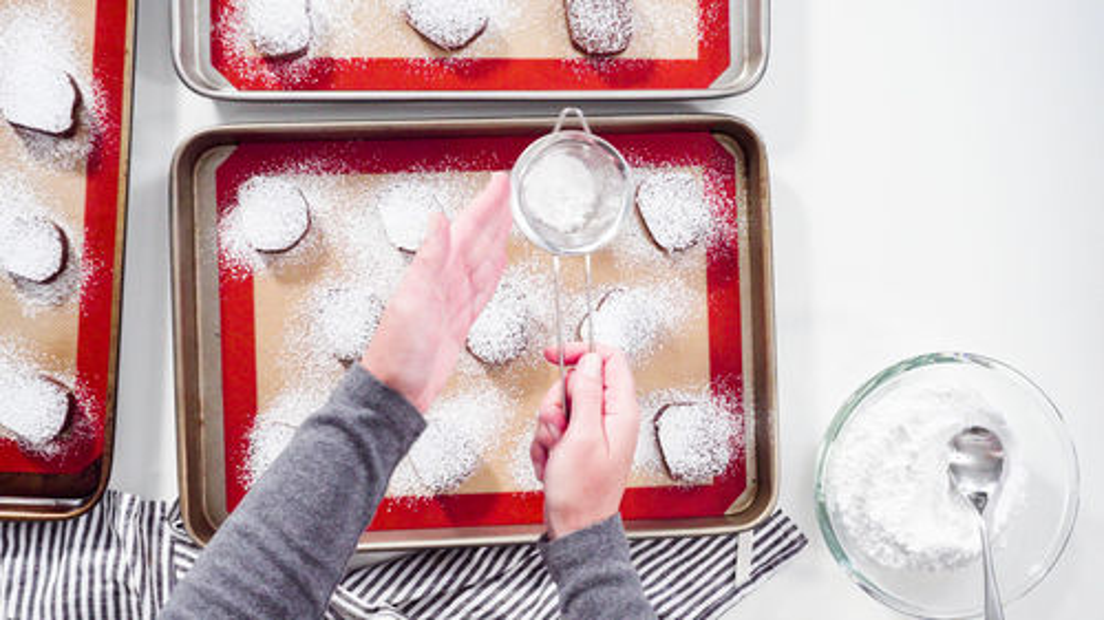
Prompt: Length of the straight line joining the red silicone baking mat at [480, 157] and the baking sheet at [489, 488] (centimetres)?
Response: Somewhere around 25.5 centimetres.

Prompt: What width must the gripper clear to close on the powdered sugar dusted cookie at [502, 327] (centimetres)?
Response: Close to 4.1 centimetres.

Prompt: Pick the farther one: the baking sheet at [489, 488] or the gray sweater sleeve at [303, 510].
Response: The baking sheet, I'd say.

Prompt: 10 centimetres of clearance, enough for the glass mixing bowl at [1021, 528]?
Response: No.

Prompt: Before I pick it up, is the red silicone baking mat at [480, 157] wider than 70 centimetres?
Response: No.

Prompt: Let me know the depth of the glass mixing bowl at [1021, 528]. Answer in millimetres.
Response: Around 1071 millimetres.

